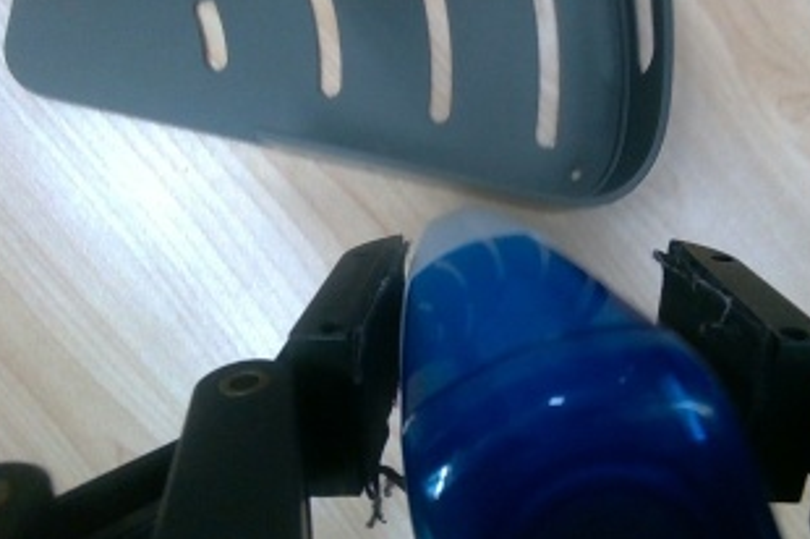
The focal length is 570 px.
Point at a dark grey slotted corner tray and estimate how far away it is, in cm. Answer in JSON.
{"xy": [103, 43], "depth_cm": 19.8}
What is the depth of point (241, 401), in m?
0.066
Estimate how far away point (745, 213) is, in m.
0.220
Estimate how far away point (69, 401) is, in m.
0.206
